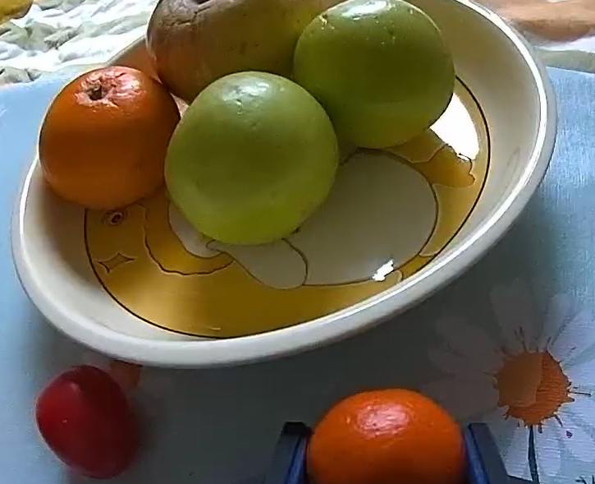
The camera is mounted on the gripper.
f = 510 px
The scene depth at the point at (153, 99) is 17.6 cm.
The point at (57, 283) appears at a camera distance of 15.2 cm.
Measured from the camera, the point at (540, 361) is 12.9 cm away.
Taking depth into account, the point at (153, 99) and the point at (73, 124) are 3.1 cm apart.
Comparing how far the point at (508, 16) and the point at (98, 359) are from the camera, the farther is the point at (508, 16).
From where the picture was taken, the point at (73, 124) is about 16.6 cm away.
